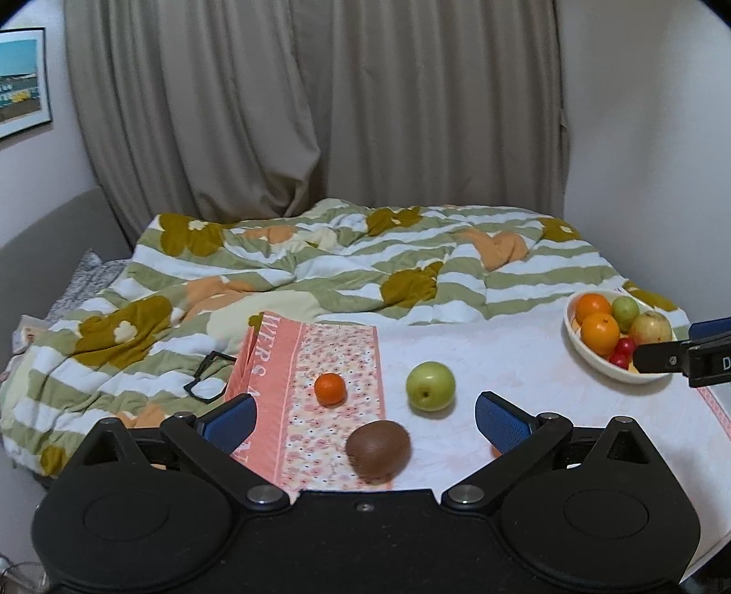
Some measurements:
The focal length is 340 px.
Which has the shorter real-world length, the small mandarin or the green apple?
the small mandarin

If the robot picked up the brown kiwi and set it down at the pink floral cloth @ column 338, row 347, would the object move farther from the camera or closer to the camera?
farther

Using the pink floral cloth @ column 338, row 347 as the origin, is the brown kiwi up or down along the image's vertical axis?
down

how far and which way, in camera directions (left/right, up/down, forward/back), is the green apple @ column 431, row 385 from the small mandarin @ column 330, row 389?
right: 106 mm, up: 10 mm and back: 31 mm

